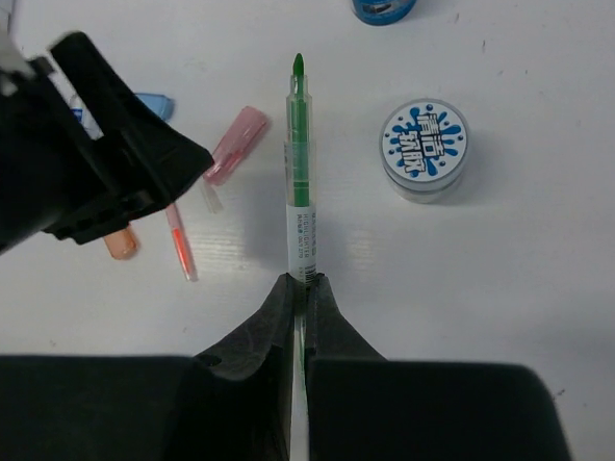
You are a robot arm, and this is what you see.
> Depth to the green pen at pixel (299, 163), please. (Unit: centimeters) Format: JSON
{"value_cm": 12.7}
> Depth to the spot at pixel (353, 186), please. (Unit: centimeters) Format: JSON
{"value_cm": 36.8}
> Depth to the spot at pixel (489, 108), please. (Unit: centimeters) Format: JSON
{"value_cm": 34.0}
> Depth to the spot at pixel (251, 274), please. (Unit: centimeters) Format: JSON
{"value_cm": 38.6}
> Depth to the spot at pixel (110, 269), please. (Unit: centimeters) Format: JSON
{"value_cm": 43.3}
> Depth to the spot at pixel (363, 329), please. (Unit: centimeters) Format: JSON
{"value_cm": 35.0}
